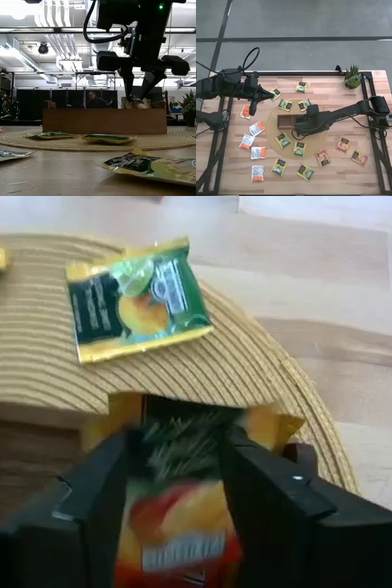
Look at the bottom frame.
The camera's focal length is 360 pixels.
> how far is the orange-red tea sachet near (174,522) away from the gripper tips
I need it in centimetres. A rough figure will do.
The orange-red tea sachet near (174,522) is 4 centimetres away.
